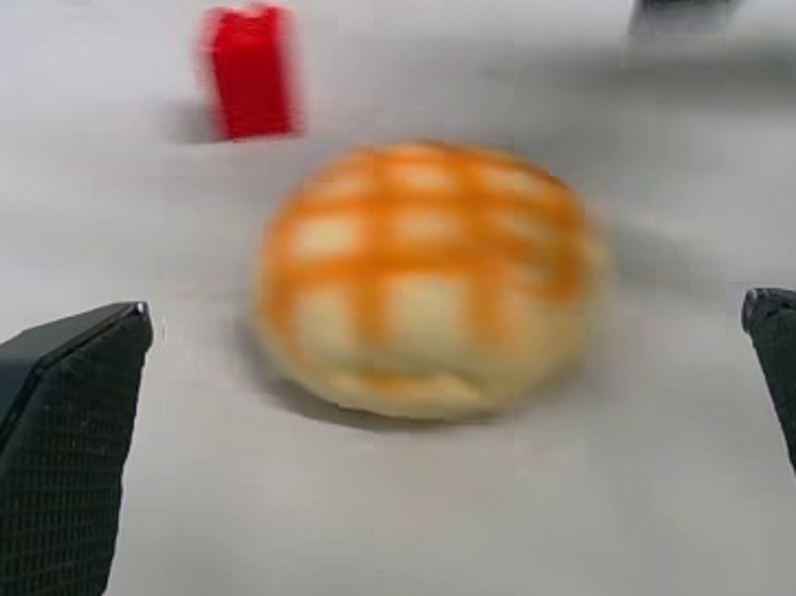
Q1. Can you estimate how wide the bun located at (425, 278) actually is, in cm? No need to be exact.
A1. For the bun located at (425, 278), the width is 9 cm.

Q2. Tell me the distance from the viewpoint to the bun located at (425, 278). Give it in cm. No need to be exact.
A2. The z-distance from the camera to the bun located at (425, 278) is 20 cm.

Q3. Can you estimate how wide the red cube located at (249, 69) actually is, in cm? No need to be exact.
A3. The physical width of the red cube located at (249, 69) comes out to 3 cm.

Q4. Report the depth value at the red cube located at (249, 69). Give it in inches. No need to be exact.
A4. The estimated depth of the red cube located at (249, 69) from the camera is 12 in.

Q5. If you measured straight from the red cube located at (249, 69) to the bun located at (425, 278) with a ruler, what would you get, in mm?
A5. The Euclidean distance from the red cube located at (249, 69) to the bun located at (425, 278) measures 138 mm.

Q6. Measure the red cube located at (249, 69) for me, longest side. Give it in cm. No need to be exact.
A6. The overall length of the red cube located at (249, 69) works out to 5 cm.

